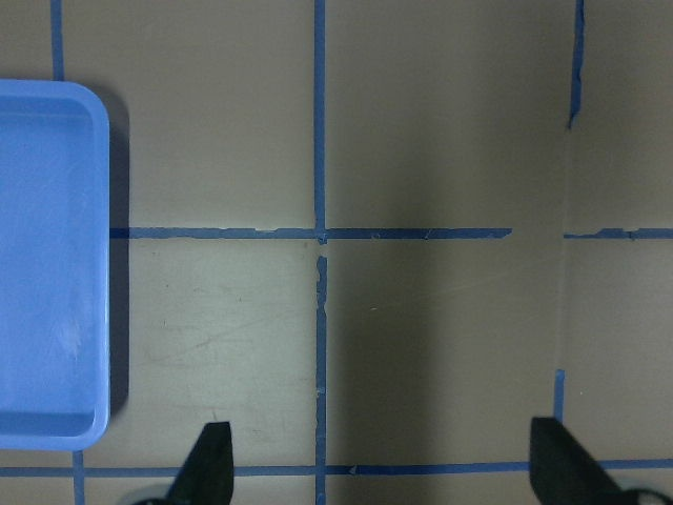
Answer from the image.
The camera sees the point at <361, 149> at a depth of 18.0 in.
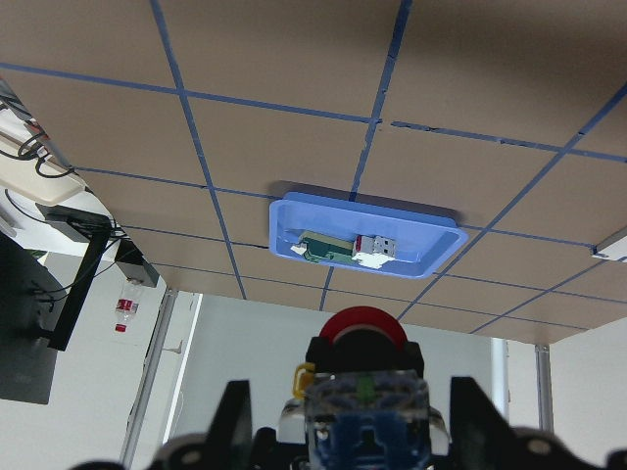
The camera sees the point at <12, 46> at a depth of 20.2 in.
